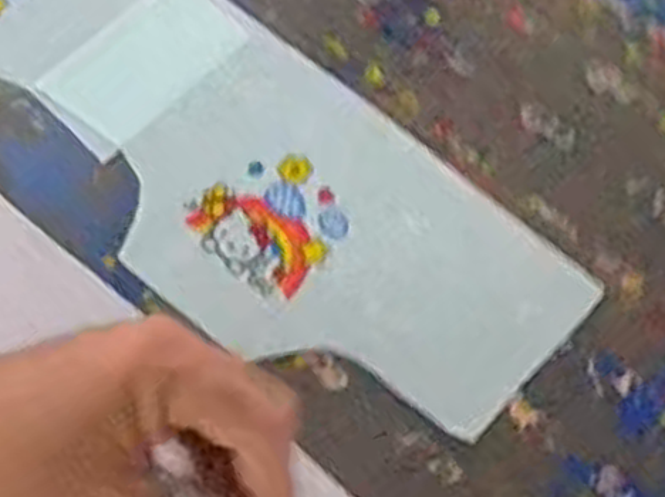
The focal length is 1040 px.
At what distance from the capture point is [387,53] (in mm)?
640

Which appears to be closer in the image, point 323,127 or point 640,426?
point 640,426

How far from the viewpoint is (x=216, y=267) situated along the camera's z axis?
1.860 feet

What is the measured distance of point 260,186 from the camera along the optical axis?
592mm

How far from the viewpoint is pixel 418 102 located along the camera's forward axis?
624 millimetres

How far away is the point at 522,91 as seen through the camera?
63.2cm

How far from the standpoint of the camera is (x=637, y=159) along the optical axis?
61.1cm

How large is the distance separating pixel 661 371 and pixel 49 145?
36.4 centimetres

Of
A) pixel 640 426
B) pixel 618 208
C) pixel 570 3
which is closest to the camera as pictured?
pixel 640 426

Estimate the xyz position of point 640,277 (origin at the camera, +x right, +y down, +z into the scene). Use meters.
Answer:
(0.169, 0.016, 0.575)

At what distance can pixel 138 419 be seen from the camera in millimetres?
352

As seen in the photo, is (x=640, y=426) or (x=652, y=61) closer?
(x=640, y=426)

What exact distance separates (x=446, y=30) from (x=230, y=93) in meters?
0.140

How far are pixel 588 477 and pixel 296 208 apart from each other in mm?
215

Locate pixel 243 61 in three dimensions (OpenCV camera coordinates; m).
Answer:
(-0.053, -0.112, 0.630)

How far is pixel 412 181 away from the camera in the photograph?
597mm

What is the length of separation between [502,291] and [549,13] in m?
0.192

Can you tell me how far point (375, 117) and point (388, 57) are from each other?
4.5 cm

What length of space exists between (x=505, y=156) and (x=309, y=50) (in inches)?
5.36

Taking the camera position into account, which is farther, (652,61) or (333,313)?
(652,61)

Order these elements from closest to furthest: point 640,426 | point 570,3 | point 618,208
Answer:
point 640,426, point 618,208, point 570,3

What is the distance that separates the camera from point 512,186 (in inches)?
23.75

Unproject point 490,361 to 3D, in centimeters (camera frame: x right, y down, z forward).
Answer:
(8.4, 6.0, 55.4)
